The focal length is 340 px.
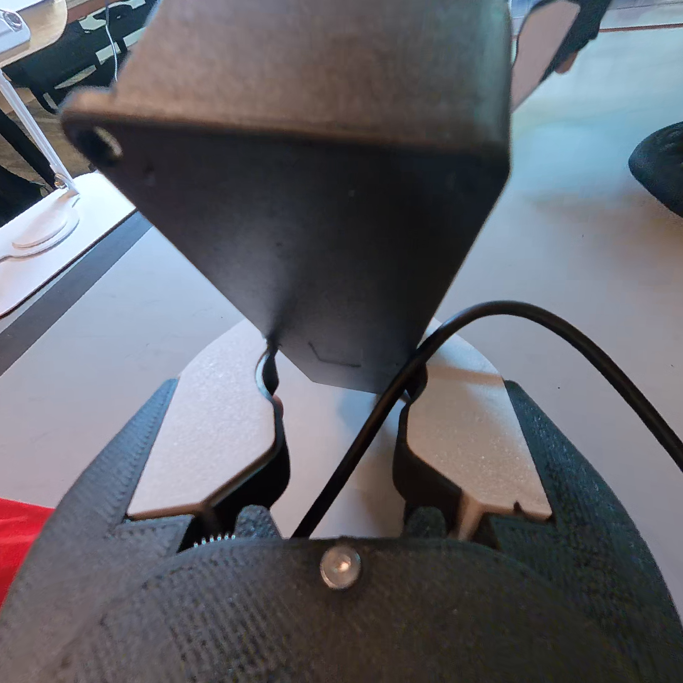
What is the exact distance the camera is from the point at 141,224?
37.3 cm

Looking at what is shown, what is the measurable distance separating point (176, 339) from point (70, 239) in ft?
0.751

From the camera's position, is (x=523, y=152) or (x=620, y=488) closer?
(x=620, y=488)

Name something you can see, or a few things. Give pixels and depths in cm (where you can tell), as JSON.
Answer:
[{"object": "white stand", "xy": [21, 249], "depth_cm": 37.1}, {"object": "dark grey hub", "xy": [311, 162], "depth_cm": 4.1}, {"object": "thin black cable", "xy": [592, 352]}]

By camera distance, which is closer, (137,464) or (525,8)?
(137,464)

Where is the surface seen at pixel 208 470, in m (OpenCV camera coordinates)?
(-0.027, 0.026, 0.068)

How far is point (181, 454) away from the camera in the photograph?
7.1cm

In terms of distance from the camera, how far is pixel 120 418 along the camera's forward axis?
23.5 cm

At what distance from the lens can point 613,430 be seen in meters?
0.176

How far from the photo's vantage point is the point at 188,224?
0.184 feet

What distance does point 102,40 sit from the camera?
1.498 meters

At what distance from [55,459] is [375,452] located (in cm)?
21.5

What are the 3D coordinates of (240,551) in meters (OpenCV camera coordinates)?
(-0.015, 0.032, 0.052)

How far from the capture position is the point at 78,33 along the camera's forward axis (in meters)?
1.447

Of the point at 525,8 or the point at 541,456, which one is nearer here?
the point at 541,456

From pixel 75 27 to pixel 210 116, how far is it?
2374mm

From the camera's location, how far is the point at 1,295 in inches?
13.25

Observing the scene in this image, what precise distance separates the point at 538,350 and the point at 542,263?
76 millimetres
